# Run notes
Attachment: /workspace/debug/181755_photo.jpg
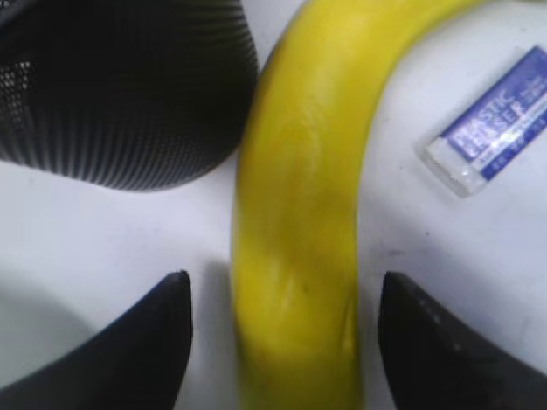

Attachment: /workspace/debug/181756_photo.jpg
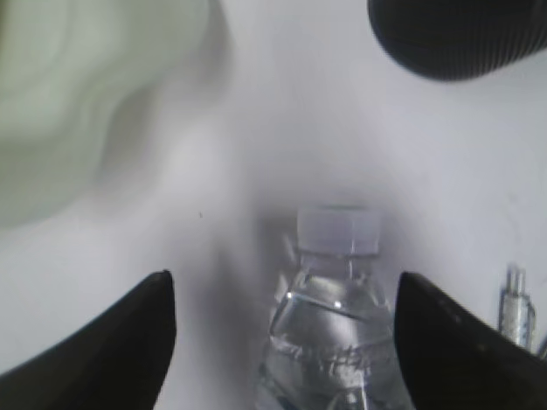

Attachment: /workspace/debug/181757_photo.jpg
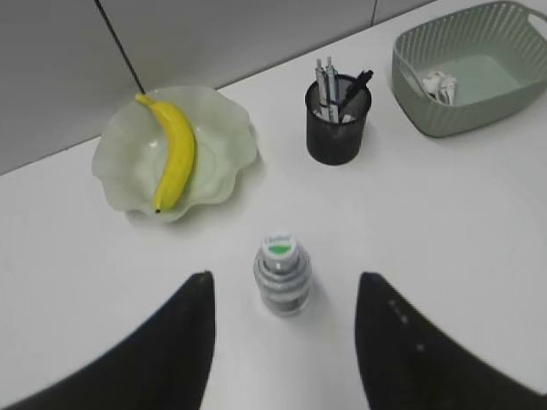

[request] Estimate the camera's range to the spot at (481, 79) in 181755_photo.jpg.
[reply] ~5.6 inches.
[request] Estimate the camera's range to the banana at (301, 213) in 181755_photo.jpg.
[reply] ~4.1 inches.
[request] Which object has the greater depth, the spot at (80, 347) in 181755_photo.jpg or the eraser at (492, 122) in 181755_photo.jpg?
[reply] The eraser at (492, 122) in 181755_photo.jpg.
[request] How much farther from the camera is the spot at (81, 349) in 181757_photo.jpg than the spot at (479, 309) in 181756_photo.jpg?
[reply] 11.9 inches.
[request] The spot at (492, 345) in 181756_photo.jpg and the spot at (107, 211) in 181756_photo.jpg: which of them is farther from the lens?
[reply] The spot at (107, 211) in 181756_photo.jpg.
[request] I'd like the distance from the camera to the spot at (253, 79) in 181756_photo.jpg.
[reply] ~8.0 inches.
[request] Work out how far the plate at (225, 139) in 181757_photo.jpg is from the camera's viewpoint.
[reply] ~24.1 inches.
